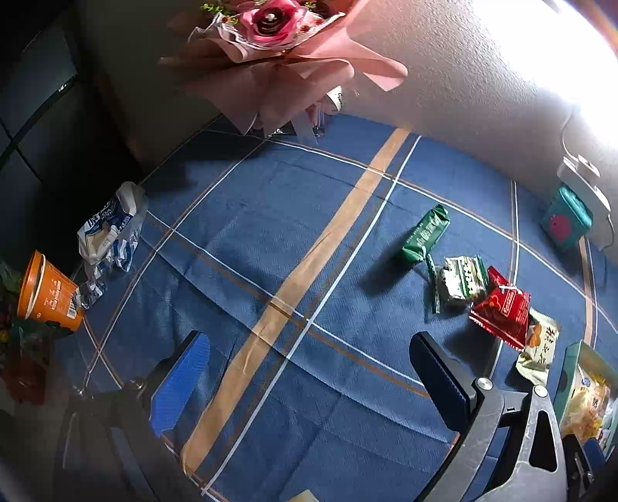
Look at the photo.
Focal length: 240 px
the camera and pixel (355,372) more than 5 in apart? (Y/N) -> Y
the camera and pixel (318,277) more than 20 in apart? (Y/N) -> N
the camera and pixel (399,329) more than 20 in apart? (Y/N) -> N
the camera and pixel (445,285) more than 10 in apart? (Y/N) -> N
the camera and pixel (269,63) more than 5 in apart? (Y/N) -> Y
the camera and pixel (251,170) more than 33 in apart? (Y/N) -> N
